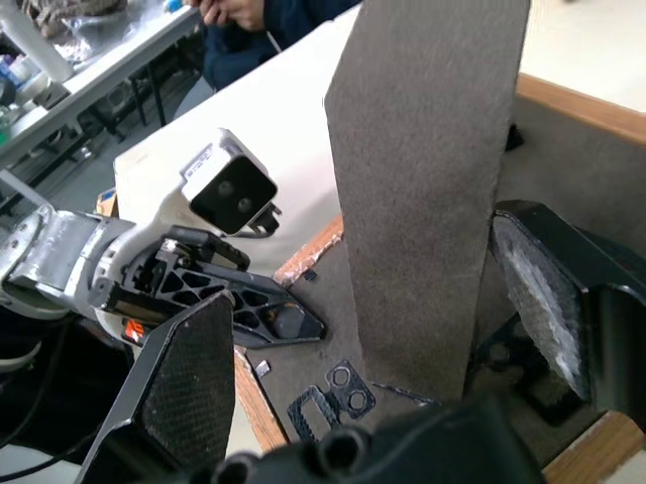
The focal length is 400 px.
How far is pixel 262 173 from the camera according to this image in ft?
0.707

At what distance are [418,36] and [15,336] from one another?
0.308 meters

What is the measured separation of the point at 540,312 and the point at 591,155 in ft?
0.362

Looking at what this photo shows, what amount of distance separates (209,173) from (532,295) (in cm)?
16.5

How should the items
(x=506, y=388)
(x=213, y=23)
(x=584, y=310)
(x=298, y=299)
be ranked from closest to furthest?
(x=584, y=310)
(x=506, y=388)
(x=298, y=299)
(x=213, y=23)

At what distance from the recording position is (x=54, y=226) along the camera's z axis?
0.228 meters

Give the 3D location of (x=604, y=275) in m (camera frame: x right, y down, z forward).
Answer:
(0.043, 0.005, 0.059)

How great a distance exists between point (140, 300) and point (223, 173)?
73 mm

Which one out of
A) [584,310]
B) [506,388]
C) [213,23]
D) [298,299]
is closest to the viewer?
[584,310]

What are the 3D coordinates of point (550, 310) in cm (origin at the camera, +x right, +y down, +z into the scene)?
(4.2, 1.2, 7.1)

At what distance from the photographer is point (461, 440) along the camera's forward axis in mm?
46

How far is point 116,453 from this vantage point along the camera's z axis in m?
0.063

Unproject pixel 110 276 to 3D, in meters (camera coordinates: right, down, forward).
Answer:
(-0.099, 0.017, 0.189)

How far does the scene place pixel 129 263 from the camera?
194 mm

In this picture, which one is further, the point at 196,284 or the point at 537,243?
the point at 196,284

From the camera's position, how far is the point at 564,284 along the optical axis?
0.209ft

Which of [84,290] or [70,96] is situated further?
[70,96]

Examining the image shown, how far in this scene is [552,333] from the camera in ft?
0.237

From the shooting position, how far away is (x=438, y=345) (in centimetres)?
11.1

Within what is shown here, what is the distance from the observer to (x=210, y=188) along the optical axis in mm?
203

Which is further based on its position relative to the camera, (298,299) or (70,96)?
(70,96)

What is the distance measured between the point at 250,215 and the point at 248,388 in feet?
0.331
